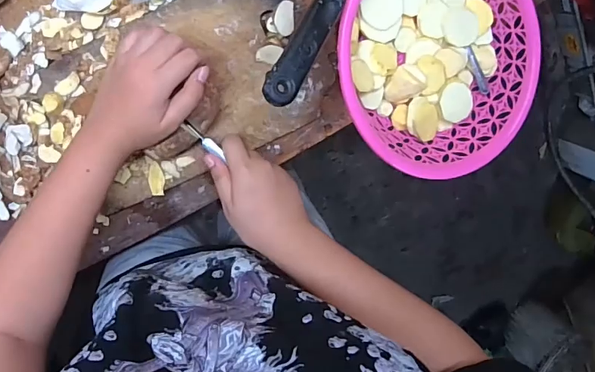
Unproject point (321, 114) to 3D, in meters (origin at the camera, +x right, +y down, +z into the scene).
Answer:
(0.028, -0.080, 0.527)

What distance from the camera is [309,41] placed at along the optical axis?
0.367 m

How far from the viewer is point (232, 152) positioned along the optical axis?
1.495 feet

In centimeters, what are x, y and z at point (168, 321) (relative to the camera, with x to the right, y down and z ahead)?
(-8.9, 10.0, 31.9)

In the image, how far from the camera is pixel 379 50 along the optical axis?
504 millimetres

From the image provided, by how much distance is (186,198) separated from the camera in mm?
527

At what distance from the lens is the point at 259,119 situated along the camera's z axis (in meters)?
0.502

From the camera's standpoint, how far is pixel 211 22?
1.498ft

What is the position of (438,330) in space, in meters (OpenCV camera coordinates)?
(0.129, 0.128, 0.388)

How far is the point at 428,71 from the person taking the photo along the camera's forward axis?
1.687 feet

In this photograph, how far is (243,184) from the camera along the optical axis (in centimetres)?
43.9

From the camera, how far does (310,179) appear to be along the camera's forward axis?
1.408 metres
